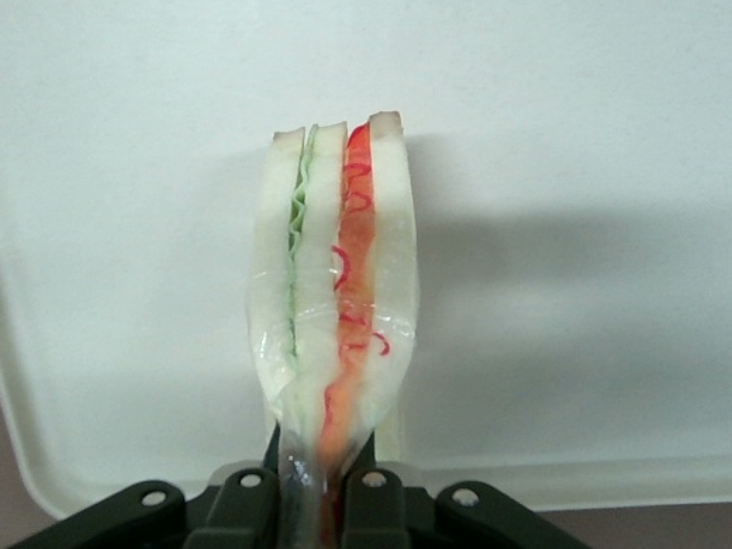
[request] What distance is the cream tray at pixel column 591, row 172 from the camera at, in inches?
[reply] 9.1in
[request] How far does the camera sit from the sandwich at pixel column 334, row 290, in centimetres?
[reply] 15.0cm
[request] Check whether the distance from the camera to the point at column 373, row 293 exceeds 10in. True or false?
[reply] false
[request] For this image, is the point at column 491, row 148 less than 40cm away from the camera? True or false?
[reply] true
